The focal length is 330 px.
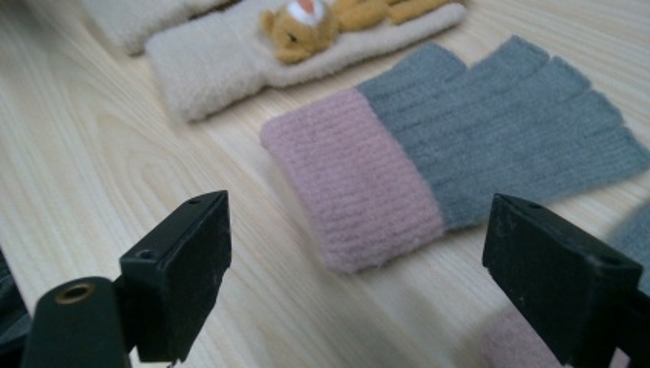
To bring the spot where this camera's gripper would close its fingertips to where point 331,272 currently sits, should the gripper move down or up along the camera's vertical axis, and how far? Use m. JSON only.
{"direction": "down", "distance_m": 0.028}

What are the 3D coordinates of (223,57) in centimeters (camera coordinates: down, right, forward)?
(-7.4, -5.9, 19.3)

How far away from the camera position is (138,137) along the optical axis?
18.3 cm

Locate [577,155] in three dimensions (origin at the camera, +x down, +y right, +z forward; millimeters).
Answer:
(-13, 113, 147)

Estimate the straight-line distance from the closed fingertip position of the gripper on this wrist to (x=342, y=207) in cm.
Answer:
2.0

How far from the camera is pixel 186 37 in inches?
8.06

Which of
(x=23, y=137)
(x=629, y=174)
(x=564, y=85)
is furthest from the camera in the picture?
(x=23, y=137)

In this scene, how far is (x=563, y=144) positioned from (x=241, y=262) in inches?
6.05

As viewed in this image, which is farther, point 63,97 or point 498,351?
point 63,97

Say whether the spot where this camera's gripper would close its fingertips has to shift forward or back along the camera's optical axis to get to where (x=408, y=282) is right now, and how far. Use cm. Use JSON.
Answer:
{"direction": "forward", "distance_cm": 2.3}

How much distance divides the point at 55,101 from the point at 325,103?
17.0cm

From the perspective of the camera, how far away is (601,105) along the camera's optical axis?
156mm

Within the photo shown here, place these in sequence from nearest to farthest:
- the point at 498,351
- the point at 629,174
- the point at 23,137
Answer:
1. the point at 498,351
2. the point at 629,174
3. the point at 23,137

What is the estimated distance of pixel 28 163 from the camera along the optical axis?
0.589 feet

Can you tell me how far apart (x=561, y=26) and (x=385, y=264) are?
18.4 centimetres

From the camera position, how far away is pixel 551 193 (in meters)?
0.138

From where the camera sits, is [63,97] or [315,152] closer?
[315,152]

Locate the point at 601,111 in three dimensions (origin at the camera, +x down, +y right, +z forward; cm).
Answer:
(-3.5, 13.0, 15.4)

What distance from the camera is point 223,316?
0.440 feet

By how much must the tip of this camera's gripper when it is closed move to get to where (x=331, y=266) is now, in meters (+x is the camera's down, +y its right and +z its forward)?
(0.023, -0.006, 0.015)

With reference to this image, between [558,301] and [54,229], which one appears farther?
[54,229]

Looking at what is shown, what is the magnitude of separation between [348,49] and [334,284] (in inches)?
5.24

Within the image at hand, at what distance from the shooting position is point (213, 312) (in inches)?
5.31

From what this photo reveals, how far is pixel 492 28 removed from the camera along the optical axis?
0.203 metres

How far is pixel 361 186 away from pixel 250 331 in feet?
0.238

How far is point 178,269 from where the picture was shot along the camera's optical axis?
6.6cm

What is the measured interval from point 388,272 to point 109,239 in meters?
0.128
